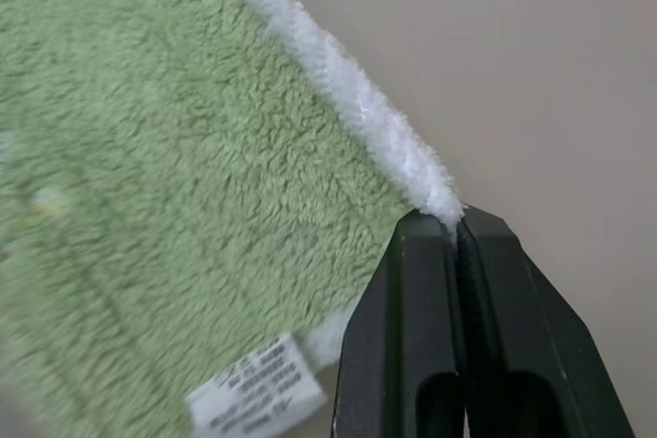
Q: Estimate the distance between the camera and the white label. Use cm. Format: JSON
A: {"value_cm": 9.3}
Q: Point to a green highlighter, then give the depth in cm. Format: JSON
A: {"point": null, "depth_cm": null}
